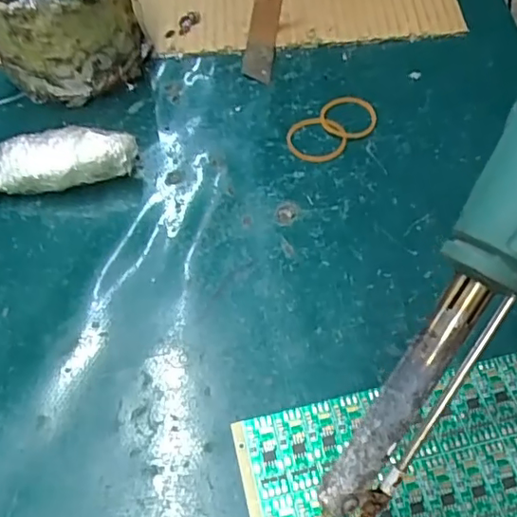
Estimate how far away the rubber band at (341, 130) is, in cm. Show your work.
Edges: (319, 117), (377, 117)
Actual size ≈ 3.3 cm
Size in the image = 377 - 319 = 58 px
Focal length ≈ 570 px
Distance from the camera = focal length * actual size / size in the image = 570 * 3.3 / 58 = 32.4 cm
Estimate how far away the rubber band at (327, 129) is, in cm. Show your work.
Edges: (285, 140), (348, 140)
Actual size ≈ 3.4 cm
Size in the image = 348 - 285 = 63 px
Distance from the camera = focal length * actual size / size in the image = 570 * 3.4 / 63 = 30.8 cm
